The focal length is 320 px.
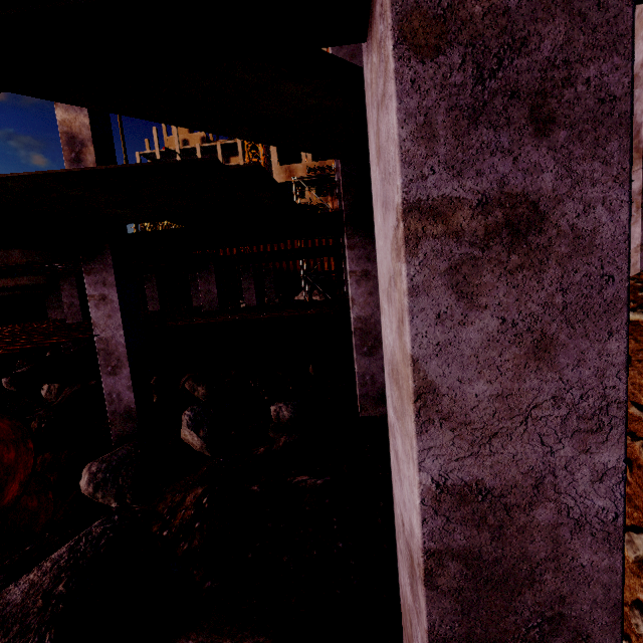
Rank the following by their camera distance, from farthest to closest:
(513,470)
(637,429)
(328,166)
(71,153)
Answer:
(328,166)
(71,153)
(637,429)
(513,470)

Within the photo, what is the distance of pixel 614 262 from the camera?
0.87m

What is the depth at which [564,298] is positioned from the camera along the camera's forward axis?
0.89 meters

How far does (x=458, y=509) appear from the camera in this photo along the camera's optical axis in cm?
98

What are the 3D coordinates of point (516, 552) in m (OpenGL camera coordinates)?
(0.60, -0.71, -0.99)

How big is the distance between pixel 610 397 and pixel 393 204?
2.74ft

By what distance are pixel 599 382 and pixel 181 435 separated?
7267 mm

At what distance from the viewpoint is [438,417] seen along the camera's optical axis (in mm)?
950

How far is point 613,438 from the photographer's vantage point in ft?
3.05

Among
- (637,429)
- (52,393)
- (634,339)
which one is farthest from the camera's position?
(52,393)

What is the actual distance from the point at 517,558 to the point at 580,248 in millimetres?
938

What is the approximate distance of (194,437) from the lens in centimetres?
650

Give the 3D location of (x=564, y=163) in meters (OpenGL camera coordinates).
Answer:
(0.64, 0.42, -0.85)

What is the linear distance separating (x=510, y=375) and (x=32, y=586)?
2.98m

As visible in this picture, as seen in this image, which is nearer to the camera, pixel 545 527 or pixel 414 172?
pixel 414 172

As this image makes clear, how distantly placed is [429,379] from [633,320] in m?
2.78

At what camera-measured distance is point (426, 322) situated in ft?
3.01

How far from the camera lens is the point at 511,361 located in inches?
36.2

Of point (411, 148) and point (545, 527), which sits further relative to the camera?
point (545, 527)

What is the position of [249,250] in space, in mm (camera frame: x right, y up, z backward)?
(-3585, 3535, -16047)

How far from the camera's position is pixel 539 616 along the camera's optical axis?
101 centimetres

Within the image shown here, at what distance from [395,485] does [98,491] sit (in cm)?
601

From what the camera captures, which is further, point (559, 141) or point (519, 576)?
point (519, 576)
